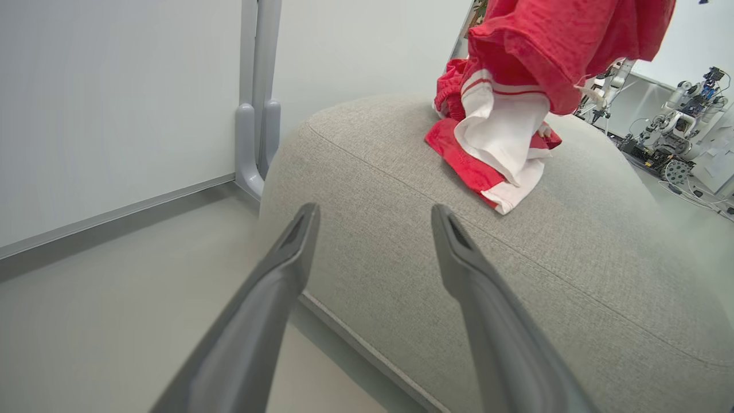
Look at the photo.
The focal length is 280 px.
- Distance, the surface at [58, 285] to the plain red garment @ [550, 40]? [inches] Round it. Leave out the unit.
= 28
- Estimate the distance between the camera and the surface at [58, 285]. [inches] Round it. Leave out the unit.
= 15
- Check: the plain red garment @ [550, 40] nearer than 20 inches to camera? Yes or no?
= Yes.
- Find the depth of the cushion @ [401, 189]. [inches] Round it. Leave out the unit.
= 11
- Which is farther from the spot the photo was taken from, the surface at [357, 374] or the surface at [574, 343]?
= surface at [357, 374]
